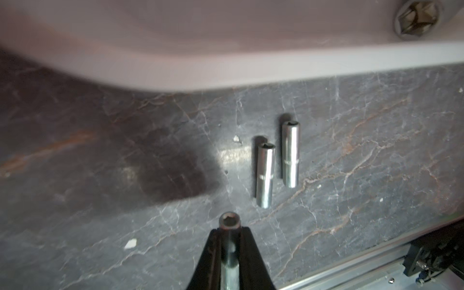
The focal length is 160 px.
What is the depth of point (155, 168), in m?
0.103
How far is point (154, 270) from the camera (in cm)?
12.8
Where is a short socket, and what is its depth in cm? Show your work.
Pixel: (266, 148)
Endpoints: (263, 207), (266, 142)
Apparent size = sqrt((266 - 263)**2 + (207 - 142)**2) = 65 px
Actual size ~ 4.8 cm
Depth = focal length * actual size / apparent size = 160 * 4.8 / 65 = 11.8 cm
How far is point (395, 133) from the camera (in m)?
0.154
